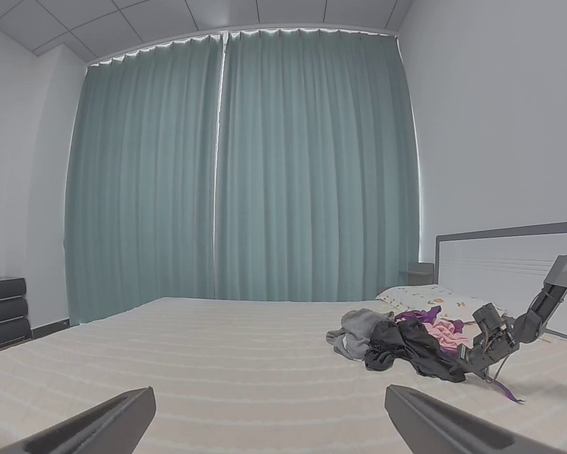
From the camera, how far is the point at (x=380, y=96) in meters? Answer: 2.13
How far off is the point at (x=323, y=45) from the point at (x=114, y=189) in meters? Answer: 2.38
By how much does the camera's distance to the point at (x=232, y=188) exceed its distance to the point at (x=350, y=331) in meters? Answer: 1.31
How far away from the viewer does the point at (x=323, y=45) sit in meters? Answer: 2.19
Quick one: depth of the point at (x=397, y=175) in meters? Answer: 2.06
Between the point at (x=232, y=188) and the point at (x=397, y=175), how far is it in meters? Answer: 1.38
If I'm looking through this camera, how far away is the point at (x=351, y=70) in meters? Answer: 2.16
